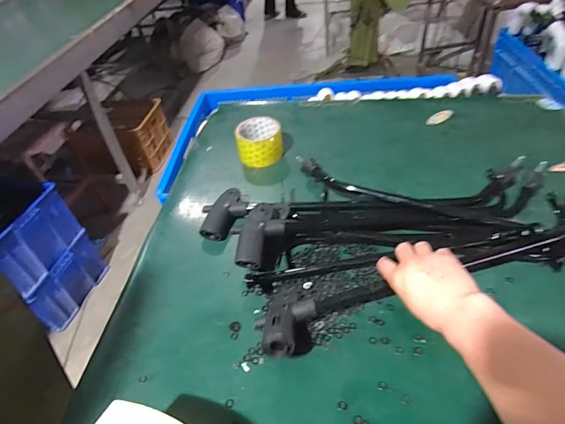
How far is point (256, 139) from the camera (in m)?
0.70
